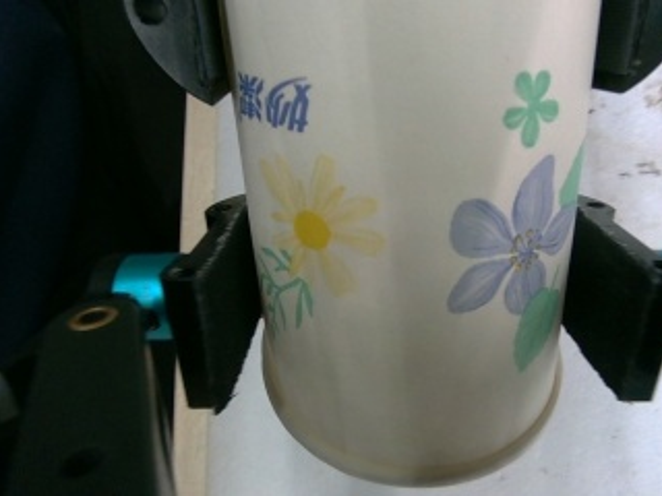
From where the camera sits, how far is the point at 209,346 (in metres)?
0.08

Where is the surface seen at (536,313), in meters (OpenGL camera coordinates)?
(0.037, -0.012, -0.078)

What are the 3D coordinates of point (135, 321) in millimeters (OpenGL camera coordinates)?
(-28, -11, -68)

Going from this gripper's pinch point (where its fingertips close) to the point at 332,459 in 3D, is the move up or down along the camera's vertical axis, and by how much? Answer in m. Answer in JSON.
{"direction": "down", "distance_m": 0.037}

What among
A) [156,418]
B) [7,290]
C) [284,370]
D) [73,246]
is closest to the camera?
[156,418]

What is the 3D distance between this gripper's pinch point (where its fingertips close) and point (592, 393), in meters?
0.09

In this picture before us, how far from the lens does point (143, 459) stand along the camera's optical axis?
0.05 m

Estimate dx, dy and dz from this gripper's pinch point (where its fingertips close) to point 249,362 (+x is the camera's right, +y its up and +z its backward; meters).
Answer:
(-0.046, -0.033, -0.046)

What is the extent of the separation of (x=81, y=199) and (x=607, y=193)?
0.896ft

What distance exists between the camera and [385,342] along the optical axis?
7.5cm

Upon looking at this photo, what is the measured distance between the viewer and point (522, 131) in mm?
64

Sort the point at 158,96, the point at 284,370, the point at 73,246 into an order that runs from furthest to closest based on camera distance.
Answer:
the point at 158,96 > the point at 73,246 > the point at 284,370

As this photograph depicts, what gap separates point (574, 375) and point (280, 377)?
0.360ft

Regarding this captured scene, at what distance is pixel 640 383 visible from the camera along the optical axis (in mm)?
74

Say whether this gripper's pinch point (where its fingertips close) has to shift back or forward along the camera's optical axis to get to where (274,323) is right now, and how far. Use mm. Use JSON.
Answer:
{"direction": "back", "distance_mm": 22}

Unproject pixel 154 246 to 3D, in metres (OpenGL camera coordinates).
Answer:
(-0.111, 0.001, -0.294)

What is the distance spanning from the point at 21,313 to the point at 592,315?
0.26 meters

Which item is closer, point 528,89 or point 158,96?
point 528,89

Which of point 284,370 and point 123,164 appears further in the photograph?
point 123,164

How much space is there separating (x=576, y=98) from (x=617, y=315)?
0.125 ft

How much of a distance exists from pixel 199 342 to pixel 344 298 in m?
0.03

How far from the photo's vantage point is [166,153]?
0.954 ft

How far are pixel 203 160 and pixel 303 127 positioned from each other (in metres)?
0.11

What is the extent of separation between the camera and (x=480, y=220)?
0.07m

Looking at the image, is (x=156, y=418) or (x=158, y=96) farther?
(x=158, y=96)

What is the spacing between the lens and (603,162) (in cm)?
16.2

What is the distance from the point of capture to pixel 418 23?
57 mm
